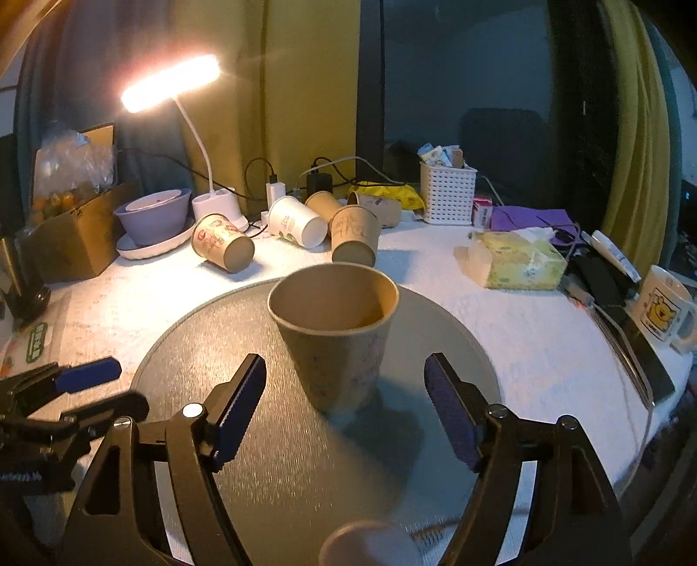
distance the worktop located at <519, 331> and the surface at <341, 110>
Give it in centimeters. Roughly 47 centimeters.
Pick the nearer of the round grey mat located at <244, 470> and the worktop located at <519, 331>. The round grey mat.
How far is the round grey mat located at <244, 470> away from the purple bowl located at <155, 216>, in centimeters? Roughly 42 centimeters.
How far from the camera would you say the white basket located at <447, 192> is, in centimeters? Roughly 45 centimeters.
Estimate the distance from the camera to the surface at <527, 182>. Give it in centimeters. Roughly 67 centimeters.
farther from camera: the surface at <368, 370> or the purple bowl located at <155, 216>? The purple bowl located at <155, 216>.
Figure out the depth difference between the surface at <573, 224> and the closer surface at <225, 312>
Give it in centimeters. Roughly 12 centimeters.
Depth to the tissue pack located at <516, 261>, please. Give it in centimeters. Roughly 27 centimeters.
